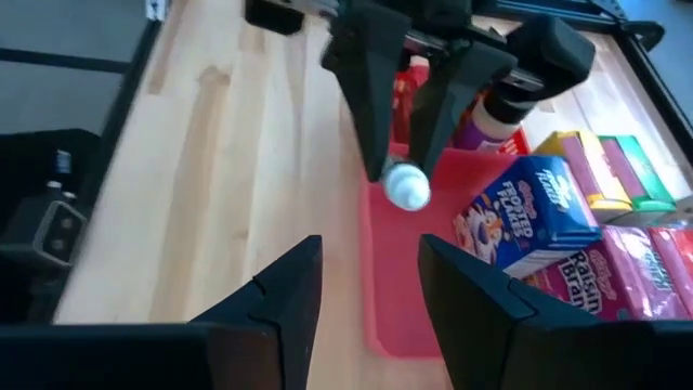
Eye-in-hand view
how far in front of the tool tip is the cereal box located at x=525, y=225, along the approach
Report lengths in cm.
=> 14.5 cm
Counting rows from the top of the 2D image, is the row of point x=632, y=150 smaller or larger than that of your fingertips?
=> smaller
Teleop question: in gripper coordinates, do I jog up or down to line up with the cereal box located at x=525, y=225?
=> down
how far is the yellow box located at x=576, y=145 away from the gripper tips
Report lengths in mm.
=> 252 mm
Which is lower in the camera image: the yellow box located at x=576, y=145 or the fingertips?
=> the fingertips
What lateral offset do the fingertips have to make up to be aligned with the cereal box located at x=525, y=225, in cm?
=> right 12.6 cm
